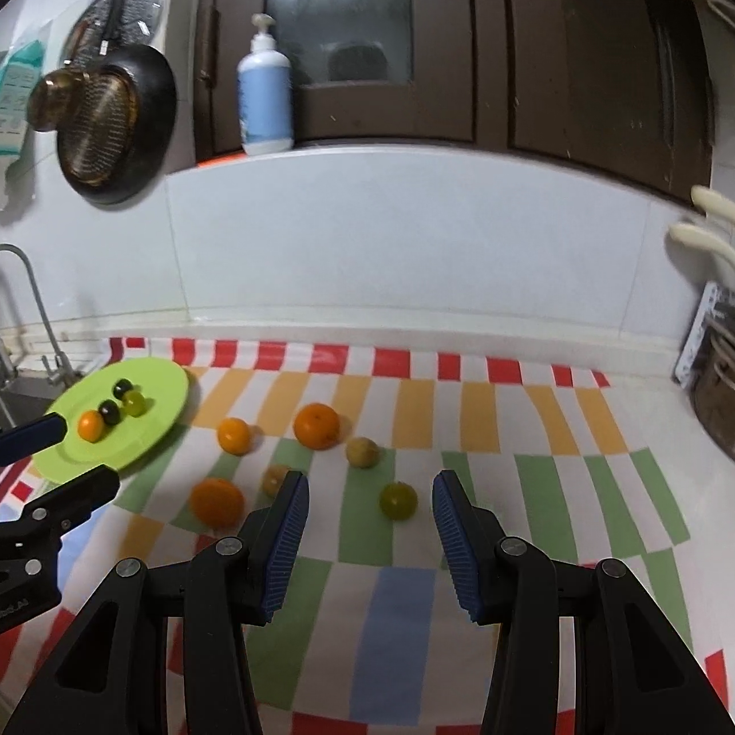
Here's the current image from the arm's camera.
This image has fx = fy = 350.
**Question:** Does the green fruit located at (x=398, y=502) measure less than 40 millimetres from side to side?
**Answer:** Yep

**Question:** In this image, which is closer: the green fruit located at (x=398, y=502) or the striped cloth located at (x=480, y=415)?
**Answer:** The green fruit

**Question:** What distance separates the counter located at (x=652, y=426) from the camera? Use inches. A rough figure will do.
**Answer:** 12 inches

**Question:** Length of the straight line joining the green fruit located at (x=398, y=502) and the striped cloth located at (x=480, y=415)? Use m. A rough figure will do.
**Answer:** 0.15 metres

